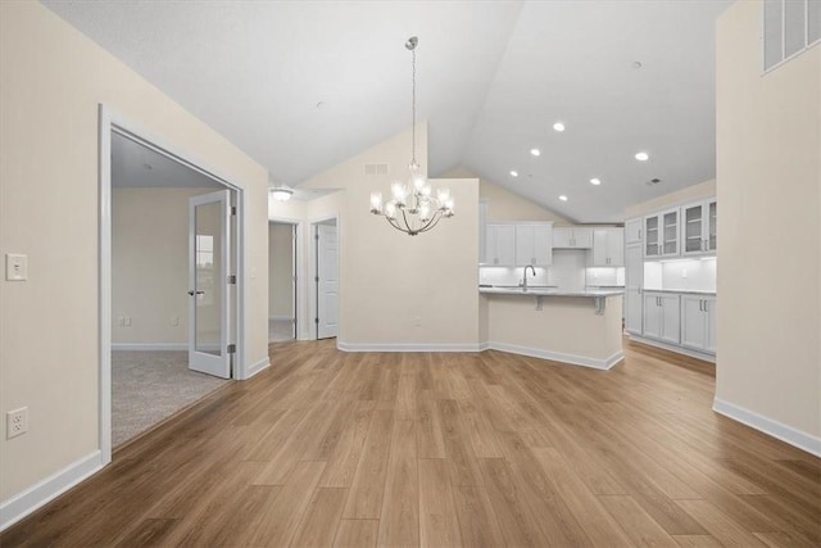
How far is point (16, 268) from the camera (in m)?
1.668
